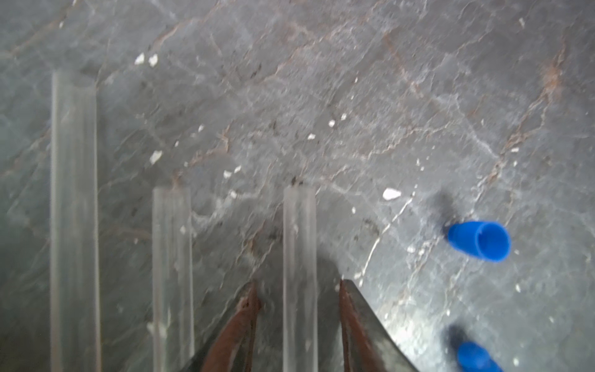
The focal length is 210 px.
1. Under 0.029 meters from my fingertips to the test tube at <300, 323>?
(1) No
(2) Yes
(2) Yes
